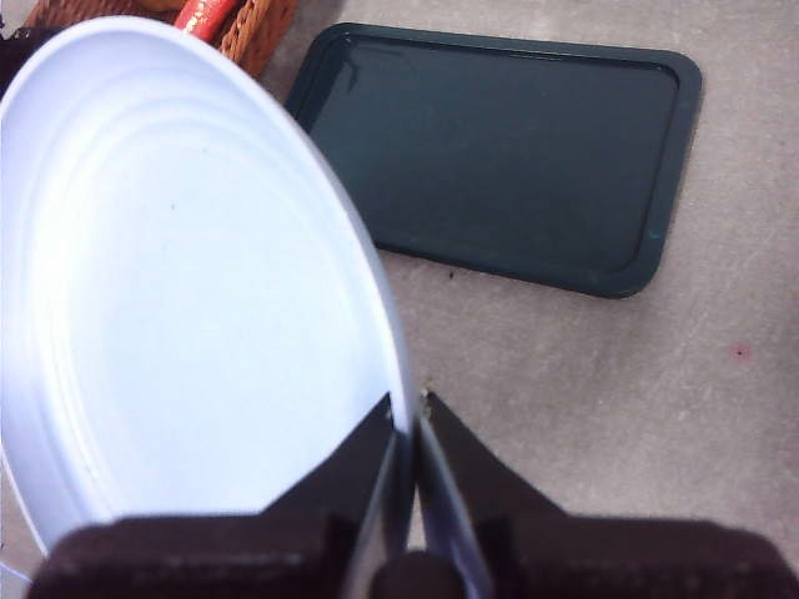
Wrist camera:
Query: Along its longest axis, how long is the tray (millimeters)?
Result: 277 mm end to end.
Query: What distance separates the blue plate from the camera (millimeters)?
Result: Close to 175 mm.
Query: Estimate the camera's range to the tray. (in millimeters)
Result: It's 359 mm away.
